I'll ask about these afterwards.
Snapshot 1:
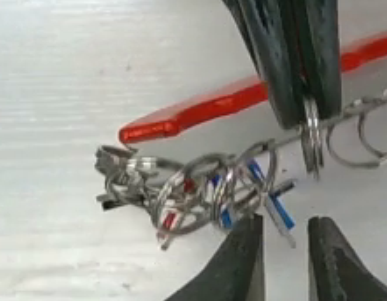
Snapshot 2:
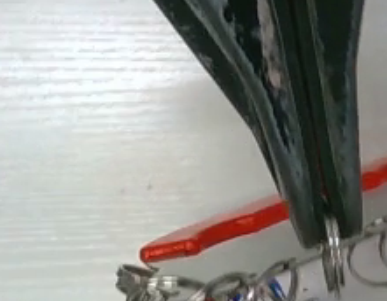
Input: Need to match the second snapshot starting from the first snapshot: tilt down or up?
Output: Up.
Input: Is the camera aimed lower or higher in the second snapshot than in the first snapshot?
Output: Higher.
